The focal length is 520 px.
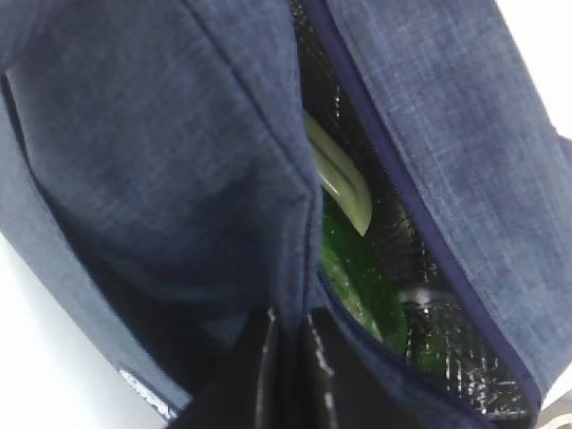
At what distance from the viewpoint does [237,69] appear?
0.101 m

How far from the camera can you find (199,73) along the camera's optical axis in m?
0.102

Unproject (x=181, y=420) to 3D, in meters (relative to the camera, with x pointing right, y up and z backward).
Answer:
(-0.015, -0.029, -0.075)

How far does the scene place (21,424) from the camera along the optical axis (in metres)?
0.212

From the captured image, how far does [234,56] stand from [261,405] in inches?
2.50

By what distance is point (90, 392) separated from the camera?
22.5cm

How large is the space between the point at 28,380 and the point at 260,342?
0.161m

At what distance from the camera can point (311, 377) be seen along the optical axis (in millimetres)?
93

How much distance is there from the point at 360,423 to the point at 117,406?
0.185 m

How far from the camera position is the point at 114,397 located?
22.9cm

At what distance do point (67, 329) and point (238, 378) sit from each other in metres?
0.165

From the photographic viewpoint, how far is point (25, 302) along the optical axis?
220mm

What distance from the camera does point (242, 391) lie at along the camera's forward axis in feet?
0.270

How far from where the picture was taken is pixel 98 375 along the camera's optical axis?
228mm

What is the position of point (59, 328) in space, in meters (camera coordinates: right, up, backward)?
(-0.097, -0.049, -0.224)

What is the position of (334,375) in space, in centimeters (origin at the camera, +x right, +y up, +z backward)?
(0.8, -2.7, -8.7)

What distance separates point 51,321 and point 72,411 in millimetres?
39
